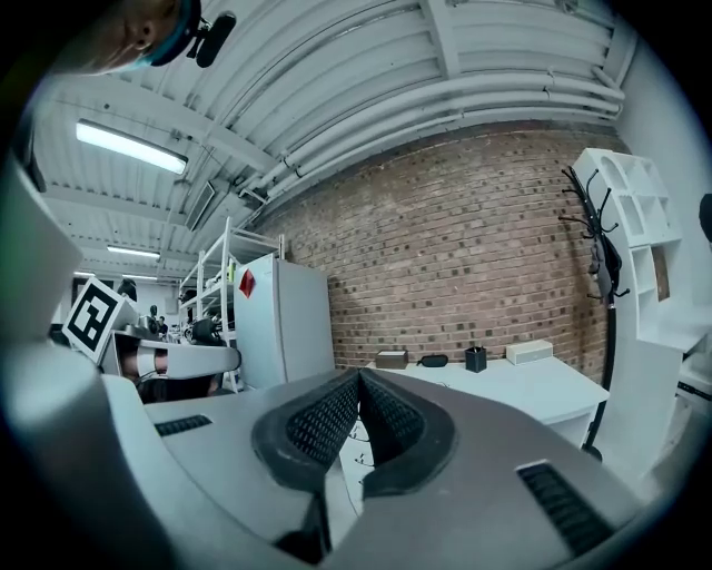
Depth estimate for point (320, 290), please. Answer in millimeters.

About 1277 mm.

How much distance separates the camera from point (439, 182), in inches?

About 42.1 in.

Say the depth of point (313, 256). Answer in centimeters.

About 155.3 cm.

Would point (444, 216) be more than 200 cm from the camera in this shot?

No.

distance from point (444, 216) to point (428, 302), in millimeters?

About 609 mm.

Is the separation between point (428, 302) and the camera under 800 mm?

No.

